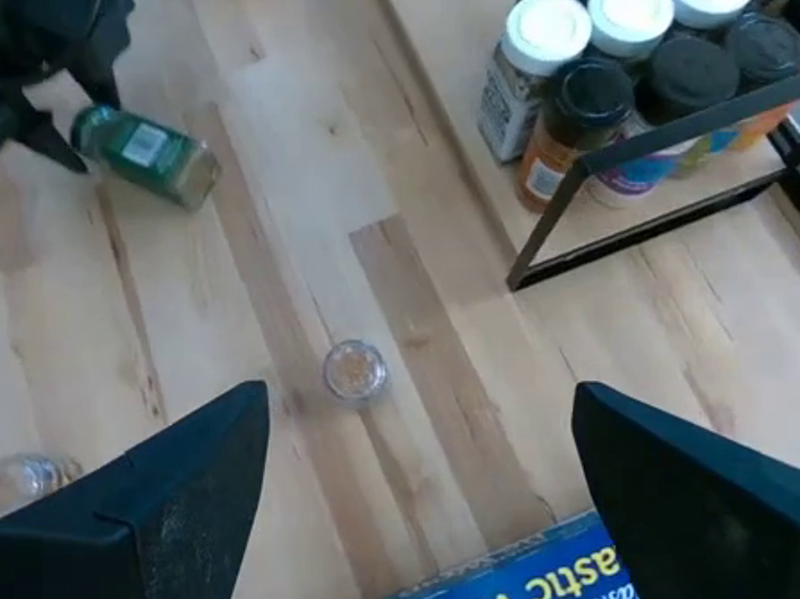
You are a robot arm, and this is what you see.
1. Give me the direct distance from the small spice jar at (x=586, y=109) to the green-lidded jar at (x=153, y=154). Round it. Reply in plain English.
Straight-line distance, the small spice jar at (x=586, y=109) to the green-lidded jar at (x=153, y=154): 30 cm.
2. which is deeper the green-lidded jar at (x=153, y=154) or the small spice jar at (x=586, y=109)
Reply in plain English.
Between the green-lidded jar at (x=153, y=154) and the small spice jar at (x=586, y=109), the one lying at greater depth is the green-lidded jar.
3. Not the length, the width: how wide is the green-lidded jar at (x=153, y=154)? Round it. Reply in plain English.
In reality, the green-lidded jar at (x=153, y=154) is 5 cm wide.
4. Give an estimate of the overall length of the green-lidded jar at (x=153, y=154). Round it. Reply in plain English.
At its longest, the green-lidded jar at (x=153, y=154) measures roughly 11 cm.
